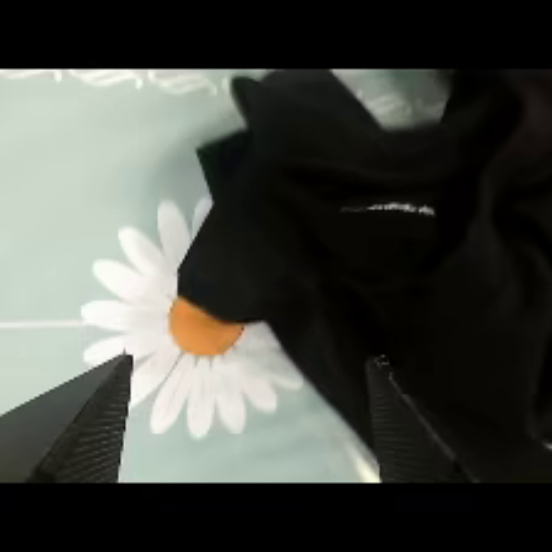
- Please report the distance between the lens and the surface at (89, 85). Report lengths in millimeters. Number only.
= 263
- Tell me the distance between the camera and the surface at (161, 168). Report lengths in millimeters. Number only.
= 276
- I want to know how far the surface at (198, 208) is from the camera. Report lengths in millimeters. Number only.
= 283
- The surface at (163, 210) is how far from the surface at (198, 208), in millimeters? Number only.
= 17
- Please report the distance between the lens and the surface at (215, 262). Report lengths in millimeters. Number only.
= 281
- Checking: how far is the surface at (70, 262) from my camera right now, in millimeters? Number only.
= 269
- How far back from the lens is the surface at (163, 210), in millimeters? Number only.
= 279
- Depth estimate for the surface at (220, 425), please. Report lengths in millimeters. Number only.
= 301
